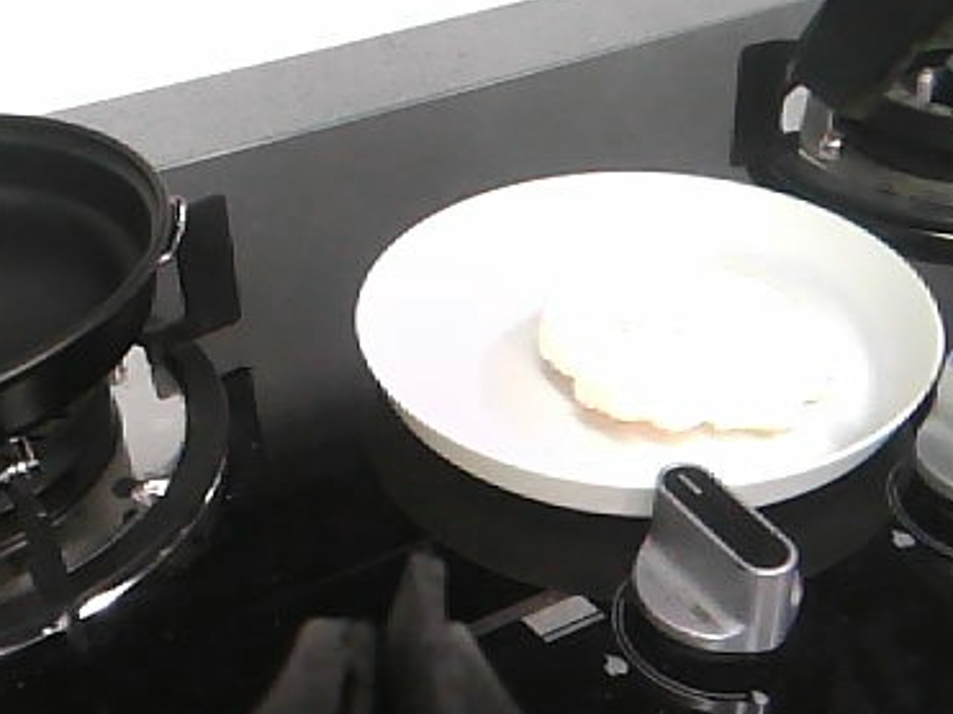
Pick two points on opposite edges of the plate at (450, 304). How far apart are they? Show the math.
True size ≈ 17.6 cm
Edges: (360, 344), (941, 344)
Size in the image = 941 - 360 = 581 px
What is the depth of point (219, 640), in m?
0.338
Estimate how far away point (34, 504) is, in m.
0.315
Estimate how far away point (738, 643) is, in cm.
30.6
